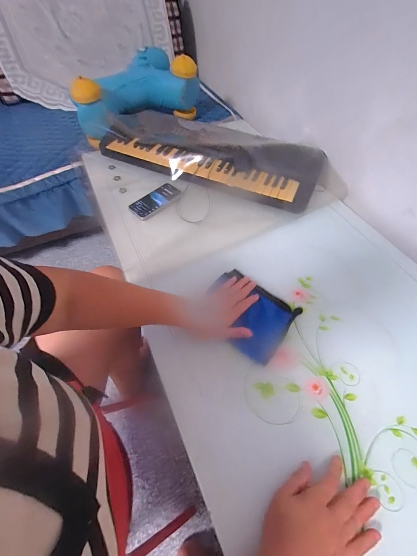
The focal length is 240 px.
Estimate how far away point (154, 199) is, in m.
0.714
